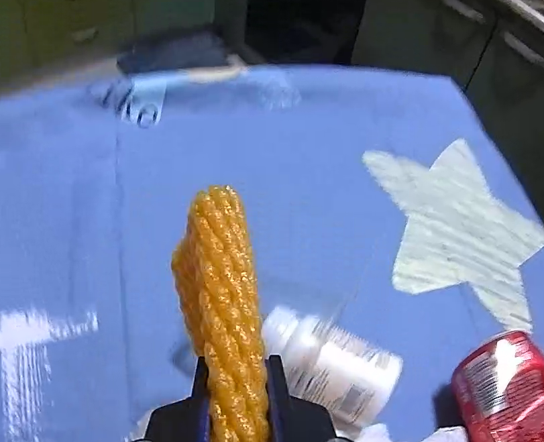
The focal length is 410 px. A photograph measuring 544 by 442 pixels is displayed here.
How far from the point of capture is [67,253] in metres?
0.286

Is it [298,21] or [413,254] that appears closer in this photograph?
[413,254]

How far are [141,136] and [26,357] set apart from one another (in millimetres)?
225

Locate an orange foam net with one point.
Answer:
(229, 339)

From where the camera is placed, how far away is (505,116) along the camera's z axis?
2.844 feet

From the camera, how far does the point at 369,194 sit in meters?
0.366

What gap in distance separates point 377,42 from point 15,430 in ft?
4.068

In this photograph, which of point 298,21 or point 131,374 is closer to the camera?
point 131,374

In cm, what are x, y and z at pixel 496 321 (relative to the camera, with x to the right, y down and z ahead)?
(19.1, 7.8, 30.5)

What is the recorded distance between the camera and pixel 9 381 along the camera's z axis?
21.9 cm

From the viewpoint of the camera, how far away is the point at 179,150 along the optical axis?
14.40 inches

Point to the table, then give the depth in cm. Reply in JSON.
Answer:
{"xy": [21, 205], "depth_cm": 30.7}

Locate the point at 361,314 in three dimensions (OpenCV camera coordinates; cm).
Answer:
(6.6, 6.7, 29.2)

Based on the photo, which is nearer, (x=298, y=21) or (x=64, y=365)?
(x=64, y=365)

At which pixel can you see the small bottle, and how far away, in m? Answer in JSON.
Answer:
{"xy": [330, 367], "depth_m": 0.212}

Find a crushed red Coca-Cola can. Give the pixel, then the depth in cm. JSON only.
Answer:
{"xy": [517, 421], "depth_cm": 19.1}

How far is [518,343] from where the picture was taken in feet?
0.733

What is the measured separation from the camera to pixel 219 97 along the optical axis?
40.4cm

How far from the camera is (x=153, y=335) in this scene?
25.8cm

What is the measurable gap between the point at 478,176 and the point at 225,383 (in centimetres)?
41.1

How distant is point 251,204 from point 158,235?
0.263 ft
